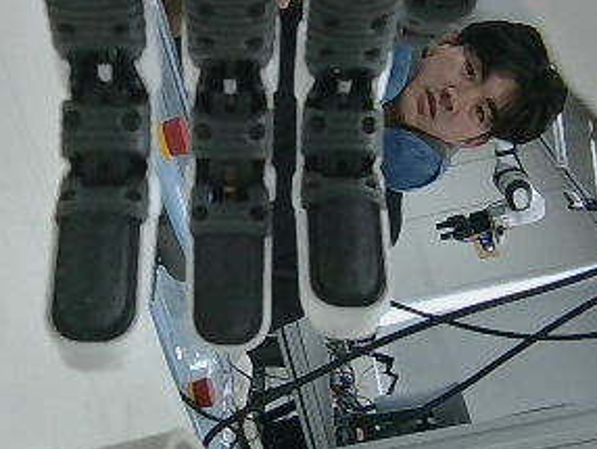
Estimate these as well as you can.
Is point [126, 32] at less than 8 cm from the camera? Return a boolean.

False

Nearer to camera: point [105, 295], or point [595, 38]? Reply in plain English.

Should be point [595, 38].

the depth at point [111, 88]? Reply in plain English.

It's about 17.9 cm away.

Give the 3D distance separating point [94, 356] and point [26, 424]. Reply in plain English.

~23.1 cm

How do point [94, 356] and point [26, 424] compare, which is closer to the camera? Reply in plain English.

Point [94, 356] sits closer.

